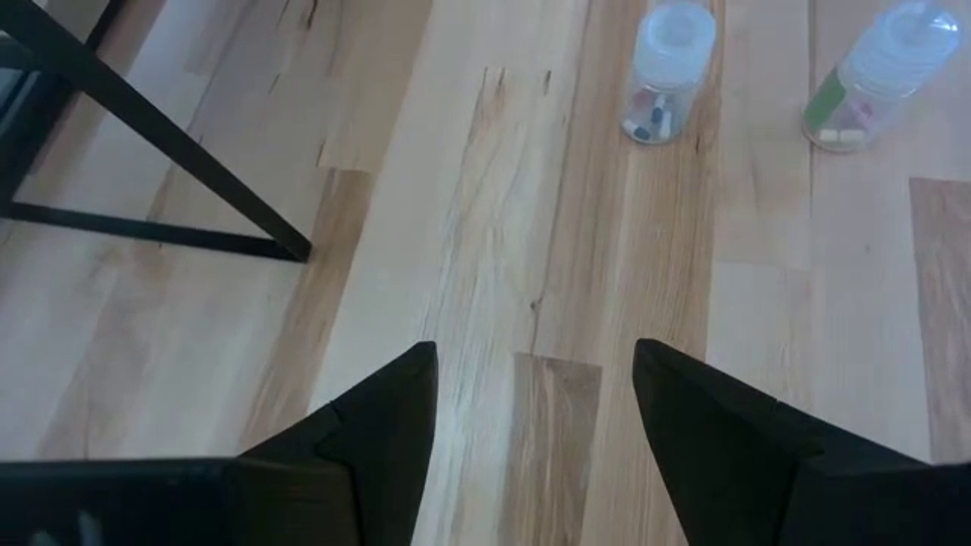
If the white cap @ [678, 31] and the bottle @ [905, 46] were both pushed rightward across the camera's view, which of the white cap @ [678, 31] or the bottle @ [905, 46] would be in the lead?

The bottle

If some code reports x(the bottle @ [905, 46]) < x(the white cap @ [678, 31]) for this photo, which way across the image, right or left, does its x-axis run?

Left

